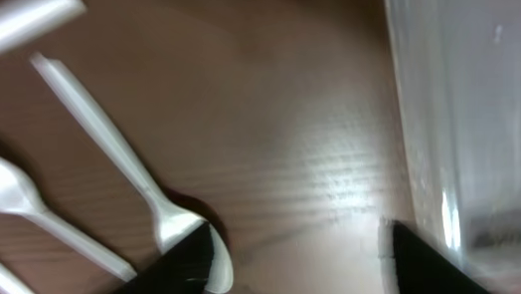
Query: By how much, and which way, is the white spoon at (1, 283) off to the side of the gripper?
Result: Left 210 millimetres.
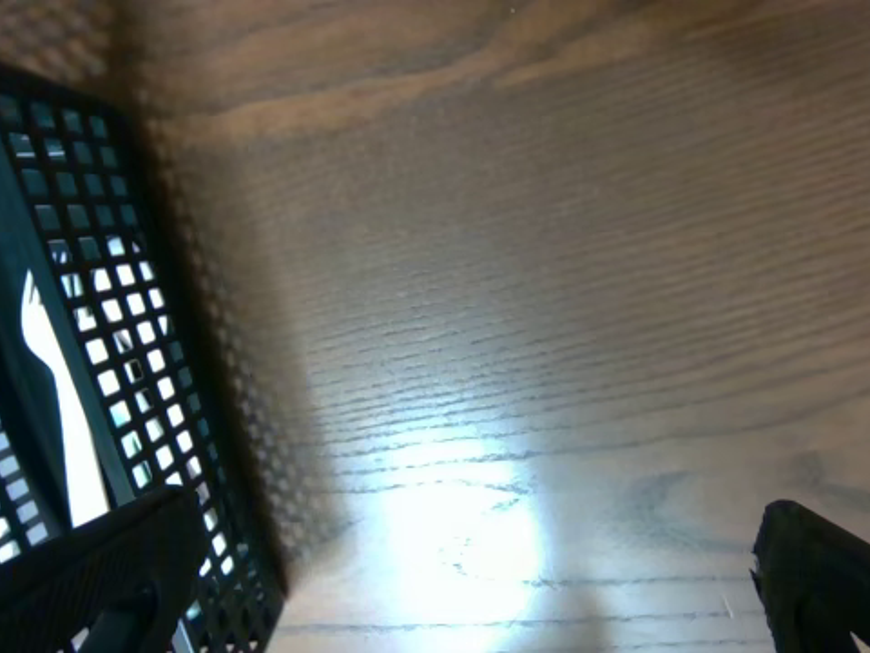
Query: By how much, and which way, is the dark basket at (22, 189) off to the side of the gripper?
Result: Left 145 millimetres.
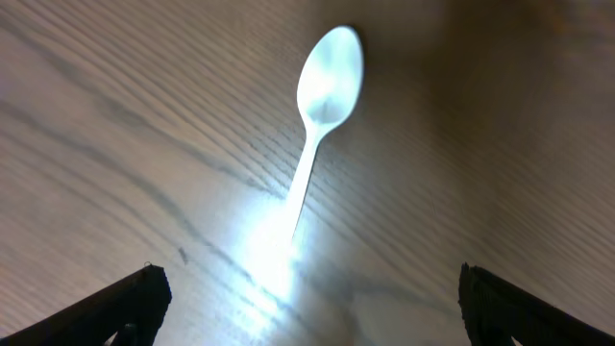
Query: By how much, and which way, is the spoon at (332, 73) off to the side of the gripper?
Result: Right 14 millimetres.
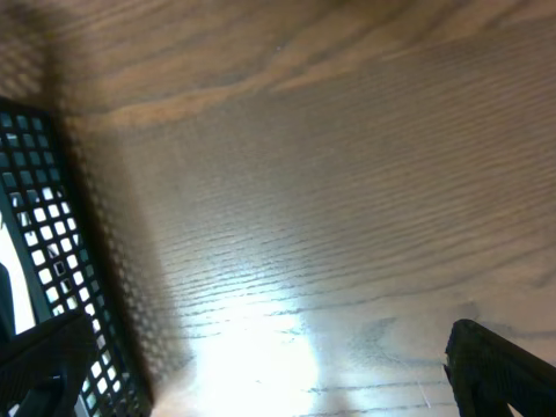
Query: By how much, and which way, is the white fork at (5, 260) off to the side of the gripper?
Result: Left 210 millimetres.
